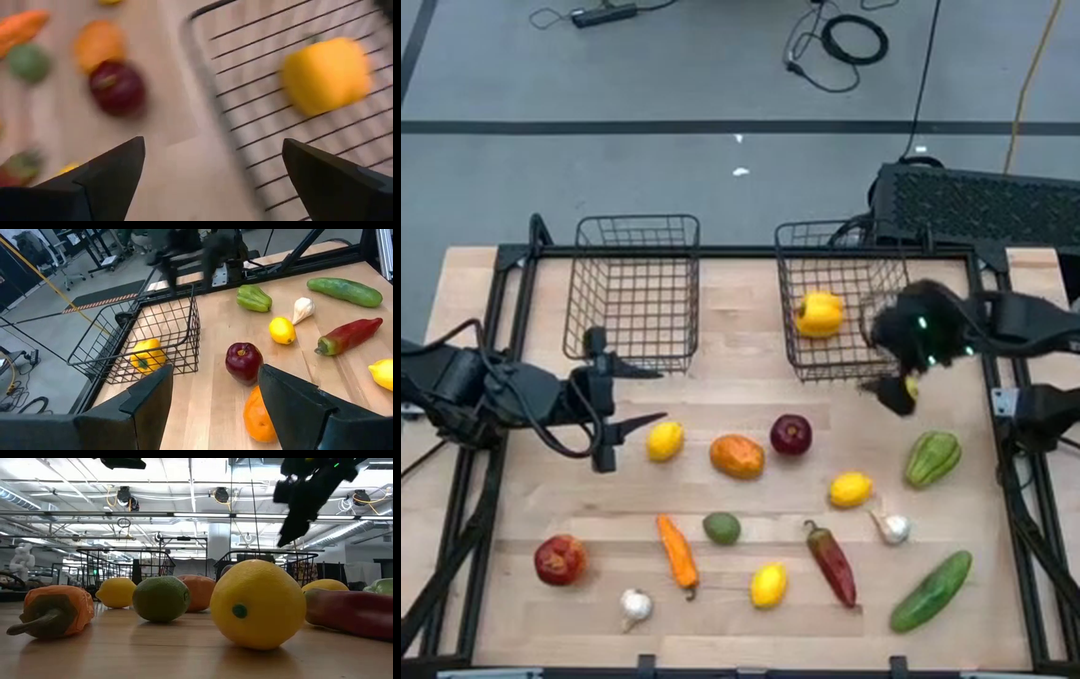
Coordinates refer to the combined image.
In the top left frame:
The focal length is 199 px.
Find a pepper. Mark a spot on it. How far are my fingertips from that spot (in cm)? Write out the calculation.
Where the fingertips would meet: at (217, 145), depth ≈ 10.9 cm
Pepper: at (325, 73), depth ≈ 20.5 cm
Forward = object depth − fingertip depth = 20.5 − 10.9 = 9.6 cm
Right of the fingertips ≈ 12.2 cm
Down from the fingertips ≈ -5.7 cm
Total distance = √(forward² + right² + down²) = √(9.6² + 12.2² + (-5.7)²) = 16.5 cm
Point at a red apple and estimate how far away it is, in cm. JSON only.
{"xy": [117, 89], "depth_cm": 20.7}
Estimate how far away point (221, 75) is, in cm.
28.6
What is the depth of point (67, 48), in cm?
32.7
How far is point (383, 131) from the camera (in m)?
0.24
